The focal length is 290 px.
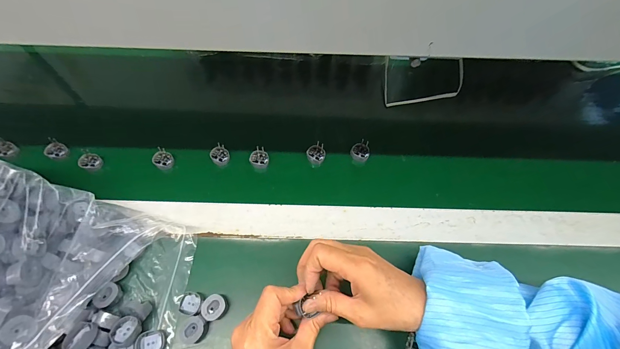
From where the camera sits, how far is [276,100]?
26.78 inches

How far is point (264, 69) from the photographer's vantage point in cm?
64.6

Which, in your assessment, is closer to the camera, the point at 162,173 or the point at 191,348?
the point at 191,348

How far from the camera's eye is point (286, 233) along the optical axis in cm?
38.5

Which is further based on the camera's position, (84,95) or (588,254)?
(84,95)

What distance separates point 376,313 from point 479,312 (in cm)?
8.7

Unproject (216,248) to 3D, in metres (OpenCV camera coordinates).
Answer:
(-0.121, 0.095, 0.369)

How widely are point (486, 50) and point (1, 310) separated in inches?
31.48

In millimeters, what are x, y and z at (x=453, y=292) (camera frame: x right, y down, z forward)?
(130, 107, 258)

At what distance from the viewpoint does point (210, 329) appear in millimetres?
333

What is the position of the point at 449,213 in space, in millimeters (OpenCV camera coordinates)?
(196, 55, 404)

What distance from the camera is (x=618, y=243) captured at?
1.296 feet

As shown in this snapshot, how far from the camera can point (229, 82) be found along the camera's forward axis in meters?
0.654

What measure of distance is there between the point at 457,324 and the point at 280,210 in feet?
0.793

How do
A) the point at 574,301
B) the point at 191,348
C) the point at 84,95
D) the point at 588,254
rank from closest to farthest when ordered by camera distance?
the point at 574,301 → the point at 191,348 → the point at 588,254 → the point at 84,95

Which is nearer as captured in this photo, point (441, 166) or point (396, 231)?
point (396, 231)

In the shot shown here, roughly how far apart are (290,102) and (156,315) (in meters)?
0.498

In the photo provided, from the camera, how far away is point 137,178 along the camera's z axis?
1.466 ft

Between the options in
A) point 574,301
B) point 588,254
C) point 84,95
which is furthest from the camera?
point 84,95

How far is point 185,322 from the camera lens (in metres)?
0.325

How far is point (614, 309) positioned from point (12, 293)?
1.968ft

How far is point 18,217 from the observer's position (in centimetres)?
31.1

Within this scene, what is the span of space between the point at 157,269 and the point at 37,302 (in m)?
0.110
